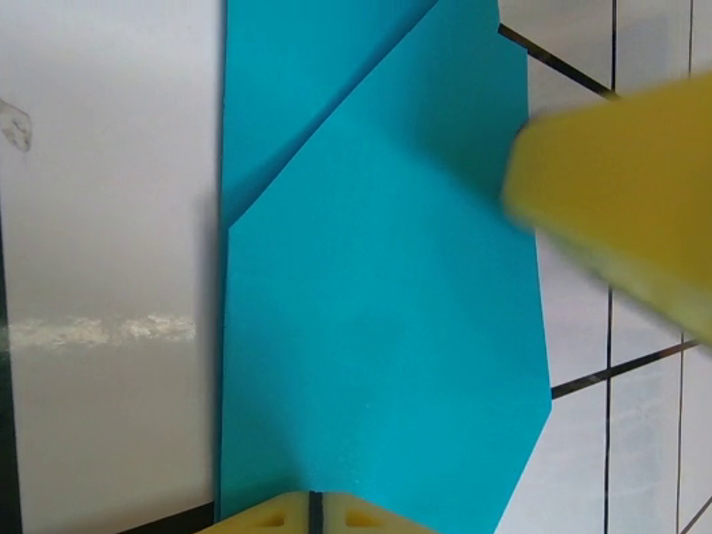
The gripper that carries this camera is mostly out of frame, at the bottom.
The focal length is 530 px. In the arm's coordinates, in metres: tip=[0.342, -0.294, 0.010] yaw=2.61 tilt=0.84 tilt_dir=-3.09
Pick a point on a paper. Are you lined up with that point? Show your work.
Paper: pixel (390, 336)
Spot straight below the gripper: (299, 513)
Gap right in the image: about 0.024 m
Gap up in the image: about 0.032 m
Image right, in the arm's axes = (cos(yaw), sin(yaw)) = (cos(2.61), sin(2.61)) = (-0.862, 0.507)
Image up, in the arm's axes = (-sin(yaw), cos(yaw)) = (-0.507, -0.862)
Move = gap right * image right + gap up * image up = 0.024 * (-0.862, 0.507) + 0.032 * (-0.507, -0.862) = (-0.037, -0.015) m
Target = tip + move = (0.342, -0.294) + (-0.037, -0.015) = (0.305, -0.309) m
Distance to move = sqrt((-0.037)^2 + (-0.015)^2) = 0.040 m
Lined up (within 0.02 m)? 0.040 >= 0.02, so no
